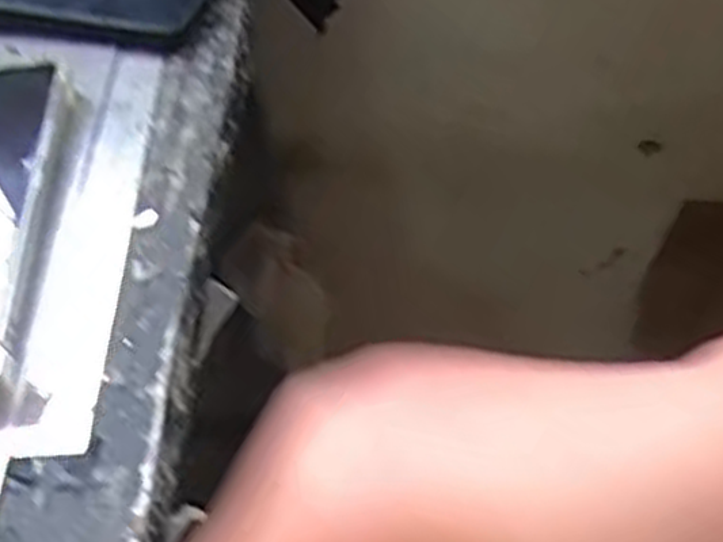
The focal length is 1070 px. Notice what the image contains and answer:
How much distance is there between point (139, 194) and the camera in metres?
0.39

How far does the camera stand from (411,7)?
2.802 feet

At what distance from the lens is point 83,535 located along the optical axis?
11.54 inches

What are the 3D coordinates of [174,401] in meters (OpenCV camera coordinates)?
(-0.059, 0.041, 0.334)

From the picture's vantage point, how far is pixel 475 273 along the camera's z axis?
1042 mm

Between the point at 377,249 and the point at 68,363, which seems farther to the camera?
the point at 377,249

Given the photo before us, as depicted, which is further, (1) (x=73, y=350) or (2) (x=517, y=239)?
(2) (x=517, y=239)

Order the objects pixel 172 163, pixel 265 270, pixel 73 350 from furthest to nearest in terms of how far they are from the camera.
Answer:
pixel 265 270, pixel 172 163, pixel 73 350

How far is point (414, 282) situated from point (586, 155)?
0.673 ft

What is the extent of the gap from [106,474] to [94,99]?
18.4 centimetres

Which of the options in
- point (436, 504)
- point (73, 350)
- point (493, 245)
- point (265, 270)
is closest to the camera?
point (436, 504)

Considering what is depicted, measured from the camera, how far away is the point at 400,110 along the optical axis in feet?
3.01

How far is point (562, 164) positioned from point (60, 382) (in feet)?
2.30

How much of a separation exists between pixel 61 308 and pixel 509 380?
0.20 metres

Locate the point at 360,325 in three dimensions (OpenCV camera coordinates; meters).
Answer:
(-0.001, 0.054, 1.050)

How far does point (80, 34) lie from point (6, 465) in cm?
21.9

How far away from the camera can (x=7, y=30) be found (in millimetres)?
469

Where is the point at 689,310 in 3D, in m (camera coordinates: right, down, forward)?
(0.334, 0.041, 1.093)

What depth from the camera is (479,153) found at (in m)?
0.95

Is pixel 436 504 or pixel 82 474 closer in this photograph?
pixel 436 504

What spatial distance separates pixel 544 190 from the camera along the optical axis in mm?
981

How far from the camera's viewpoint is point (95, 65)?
446mm

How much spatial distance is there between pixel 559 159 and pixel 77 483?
2.370 feet
